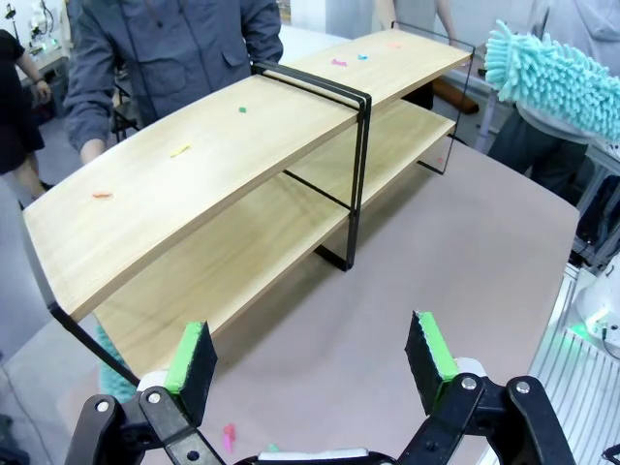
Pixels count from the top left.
At what distance from the camera does the point at (395, 56) appear?
a) 22.4 in b) 31.5 in
a
Is the point at (277, 248) at less than 13 in from the camera?
a) Yes b) No
b
Looking from the camera, how much further away is the point at (206, 55) than the point at (381, 434)?
a) 4.4 in b) 9.6 in
b
camera to the point at (13, 251) distance pls
a) 26.2 in b) 42.4 in c) 16.2 in d) 68.6 in
d
how far between the point at (560, 443) and the point at (395, 56)
a) 25.3 in b) 12.2 in
a
